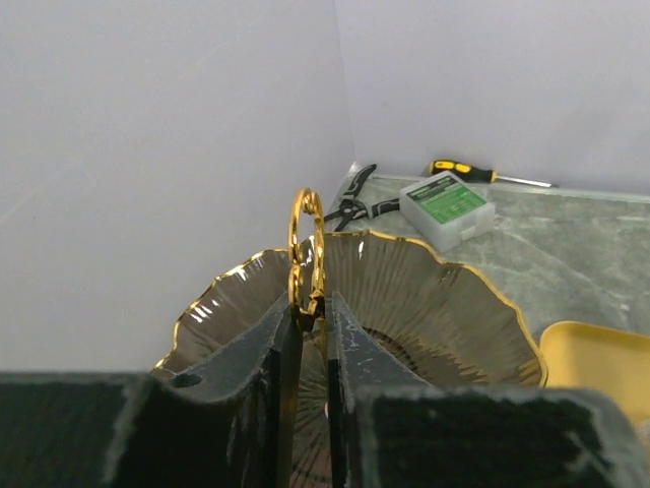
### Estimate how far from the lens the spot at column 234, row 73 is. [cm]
42.7 centimetres or so.

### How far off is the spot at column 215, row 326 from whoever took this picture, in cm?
The spot at column 215, row 326 sits about 21.9 centimetres away.

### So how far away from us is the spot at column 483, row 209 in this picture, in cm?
Maybe 56.8 centimetres.

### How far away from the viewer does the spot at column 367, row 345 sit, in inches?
Depth: 3.8 inches.

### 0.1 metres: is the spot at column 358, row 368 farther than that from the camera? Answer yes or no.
No.

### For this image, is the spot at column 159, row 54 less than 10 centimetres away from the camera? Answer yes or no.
No.

